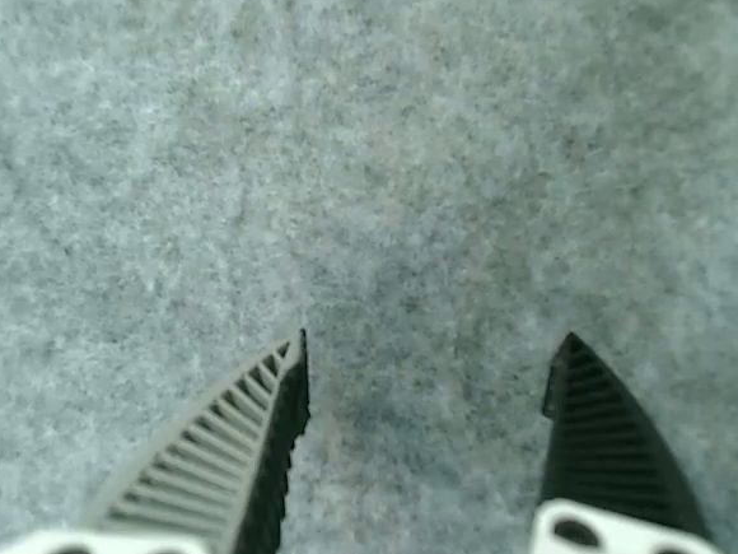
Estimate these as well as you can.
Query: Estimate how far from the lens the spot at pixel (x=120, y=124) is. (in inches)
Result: About 5.0 in.
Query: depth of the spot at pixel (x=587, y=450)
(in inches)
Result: About 3.5 in.
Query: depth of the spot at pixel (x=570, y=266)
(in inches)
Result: About 4.7 in.
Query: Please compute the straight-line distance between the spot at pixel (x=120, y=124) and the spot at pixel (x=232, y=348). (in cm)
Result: About 5.5 cm.
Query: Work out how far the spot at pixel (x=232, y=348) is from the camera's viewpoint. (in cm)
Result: About 12.8 cm.
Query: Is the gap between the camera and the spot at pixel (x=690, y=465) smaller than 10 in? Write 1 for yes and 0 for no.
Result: 1
